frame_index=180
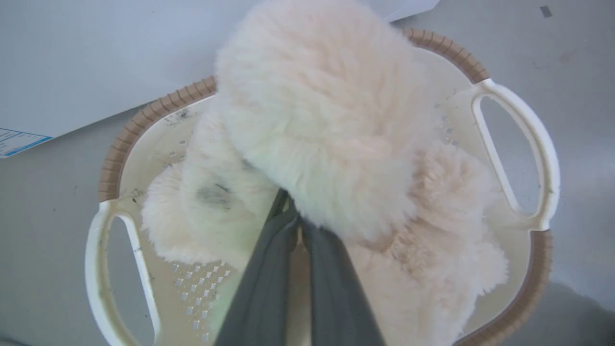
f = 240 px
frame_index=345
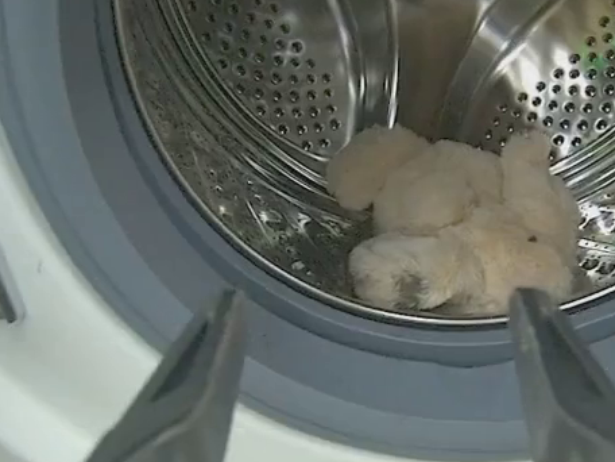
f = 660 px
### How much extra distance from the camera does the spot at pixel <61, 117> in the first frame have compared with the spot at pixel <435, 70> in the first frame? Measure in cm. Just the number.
6.3

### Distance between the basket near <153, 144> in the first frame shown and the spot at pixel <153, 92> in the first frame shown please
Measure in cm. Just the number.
12.7

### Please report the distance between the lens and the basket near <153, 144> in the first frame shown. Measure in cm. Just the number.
18.4

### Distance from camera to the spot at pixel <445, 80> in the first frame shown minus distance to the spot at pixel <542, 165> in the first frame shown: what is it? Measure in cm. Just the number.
4.0

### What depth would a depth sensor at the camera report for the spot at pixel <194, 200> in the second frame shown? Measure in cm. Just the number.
34.6

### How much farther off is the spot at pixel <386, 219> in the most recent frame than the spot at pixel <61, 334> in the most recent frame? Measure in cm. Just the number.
20.6

